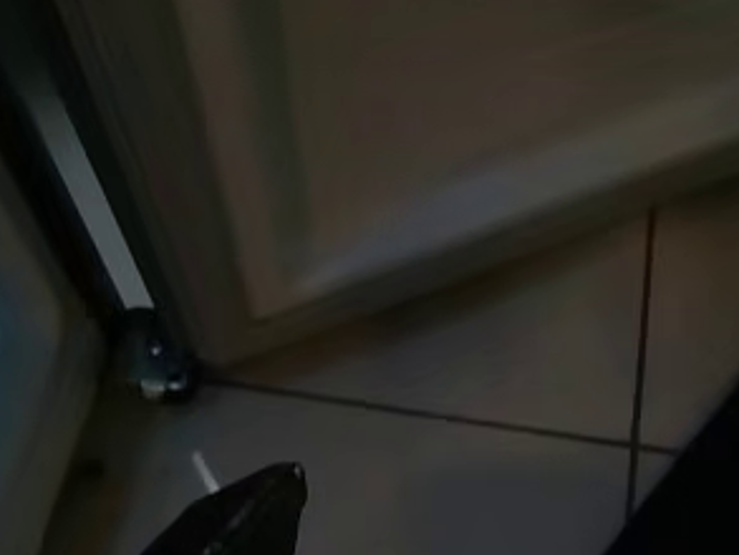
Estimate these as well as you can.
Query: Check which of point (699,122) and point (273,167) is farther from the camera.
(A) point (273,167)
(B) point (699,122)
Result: B
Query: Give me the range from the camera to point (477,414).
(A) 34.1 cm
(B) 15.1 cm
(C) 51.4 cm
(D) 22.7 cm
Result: C
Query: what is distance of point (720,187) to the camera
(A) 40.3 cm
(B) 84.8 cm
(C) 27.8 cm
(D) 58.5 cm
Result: D
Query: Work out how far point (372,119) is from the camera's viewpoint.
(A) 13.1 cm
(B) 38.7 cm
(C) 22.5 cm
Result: B
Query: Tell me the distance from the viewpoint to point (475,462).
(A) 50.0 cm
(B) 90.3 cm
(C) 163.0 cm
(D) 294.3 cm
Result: A
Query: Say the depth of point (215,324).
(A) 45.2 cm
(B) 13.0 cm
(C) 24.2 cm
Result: A
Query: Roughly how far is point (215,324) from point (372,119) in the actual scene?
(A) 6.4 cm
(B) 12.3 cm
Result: B
